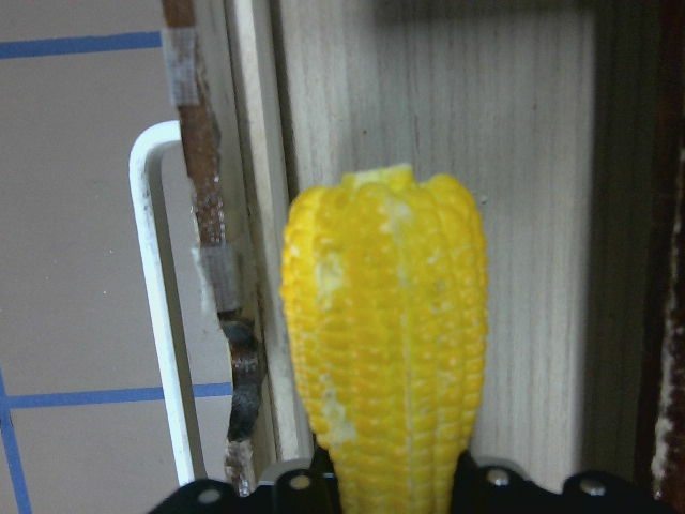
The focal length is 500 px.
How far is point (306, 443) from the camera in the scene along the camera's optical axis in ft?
0.635

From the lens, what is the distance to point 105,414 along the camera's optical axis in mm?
378

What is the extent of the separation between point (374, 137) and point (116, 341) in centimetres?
26.6

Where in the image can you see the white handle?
[154,321]

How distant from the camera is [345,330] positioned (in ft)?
0.367

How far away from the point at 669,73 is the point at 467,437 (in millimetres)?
111

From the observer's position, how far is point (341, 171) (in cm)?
20.5

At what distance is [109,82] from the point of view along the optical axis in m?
0.318

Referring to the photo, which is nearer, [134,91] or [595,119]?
[595,119]

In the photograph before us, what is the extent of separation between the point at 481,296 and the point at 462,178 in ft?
0.317

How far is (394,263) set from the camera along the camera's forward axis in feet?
0.354

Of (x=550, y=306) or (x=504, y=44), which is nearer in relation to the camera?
(x=504, y=44)

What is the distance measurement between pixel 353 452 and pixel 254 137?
10.6 cm

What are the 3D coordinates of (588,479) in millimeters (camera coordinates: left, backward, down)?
(-52, -110, 49)

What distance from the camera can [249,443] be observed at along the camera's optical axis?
17.1cm

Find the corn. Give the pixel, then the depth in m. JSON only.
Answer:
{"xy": [385, 342], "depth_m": 0.111}

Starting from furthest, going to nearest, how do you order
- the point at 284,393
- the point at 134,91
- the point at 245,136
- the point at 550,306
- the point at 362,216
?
the point at 134,91, the point at 550,306, the point at 284,393, the point at 245,136, the point at 362,216

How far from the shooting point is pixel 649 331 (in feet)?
0.490

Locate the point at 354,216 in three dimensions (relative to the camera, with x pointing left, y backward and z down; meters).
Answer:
(-0.001, -0.110, -0.009)
